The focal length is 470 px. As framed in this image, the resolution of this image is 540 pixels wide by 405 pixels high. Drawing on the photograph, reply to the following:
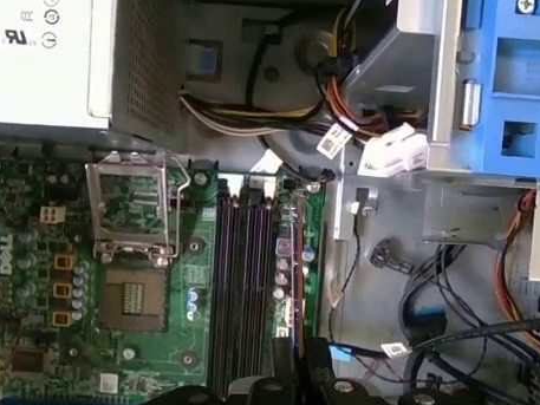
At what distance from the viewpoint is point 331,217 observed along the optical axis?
310mm

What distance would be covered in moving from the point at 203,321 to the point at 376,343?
120mm

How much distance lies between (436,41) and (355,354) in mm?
198

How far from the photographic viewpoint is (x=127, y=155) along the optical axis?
269 millimetres

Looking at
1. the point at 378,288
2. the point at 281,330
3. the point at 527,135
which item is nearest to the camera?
the point at 527,135

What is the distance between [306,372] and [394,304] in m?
0.201

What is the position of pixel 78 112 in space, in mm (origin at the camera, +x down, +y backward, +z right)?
(-30, -154, -64)

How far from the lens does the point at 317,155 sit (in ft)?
1.017

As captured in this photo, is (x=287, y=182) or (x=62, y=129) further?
(x=287, y=182)

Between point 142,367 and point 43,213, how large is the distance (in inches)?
4.67

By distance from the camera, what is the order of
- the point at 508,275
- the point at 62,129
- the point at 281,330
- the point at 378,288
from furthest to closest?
the point at 378,288, the point at 281,330, the point at 508,275, the point at 62,129

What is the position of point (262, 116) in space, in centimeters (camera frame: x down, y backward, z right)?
(-5.5, -29.8, -0.5)

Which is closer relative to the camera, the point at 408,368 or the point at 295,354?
the point at 295,354

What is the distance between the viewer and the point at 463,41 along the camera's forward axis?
0.503 ft

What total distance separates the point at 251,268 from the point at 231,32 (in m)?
0.153

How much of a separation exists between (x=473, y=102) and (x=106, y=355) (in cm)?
26.5

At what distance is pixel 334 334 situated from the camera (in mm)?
319

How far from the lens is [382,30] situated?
6.95 inches

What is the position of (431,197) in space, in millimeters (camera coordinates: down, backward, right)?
(-3, -259, 89)

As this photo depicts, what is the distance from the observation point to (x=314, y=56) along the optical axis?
1.009 feet

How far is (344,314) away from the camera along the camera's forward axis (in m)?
0.320

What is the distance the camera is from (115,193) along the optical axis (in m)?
0.298
